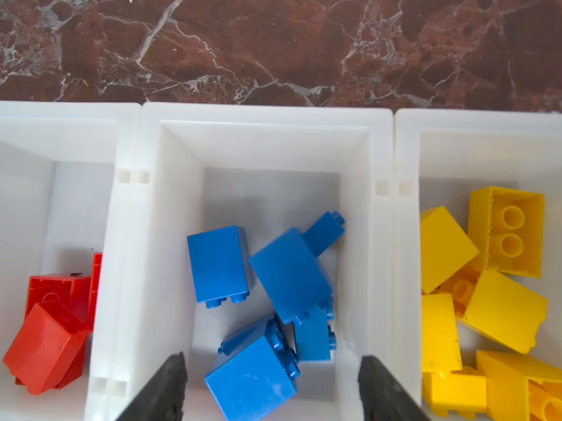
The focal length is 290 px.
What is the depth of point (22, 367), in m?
0.168
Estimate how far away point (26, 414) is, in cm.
16.3
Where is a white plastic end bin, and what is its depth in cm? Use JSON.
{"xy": [38, 184], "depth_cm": 21.1}
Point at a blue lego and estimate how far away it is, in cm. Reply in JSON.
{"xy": [218, 249], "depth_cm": 17.3}
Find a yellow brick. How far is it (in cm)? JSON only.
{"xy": [538, 399], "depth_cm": 14.6}
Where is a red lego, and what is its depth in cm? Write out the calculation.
Position in the image: (47, 347)
Opposite edges: (19, 331), (73, 363)
Apparent size = sqrt((73 - 19)^2 + (363 - 331)^2) = 63 px
Physical size: about 3.6 cm
Distance = focal length * physical size / apparent size = 290 * 3.6 / 63 = 16.6 cm
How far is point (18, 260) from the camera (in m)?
0.198
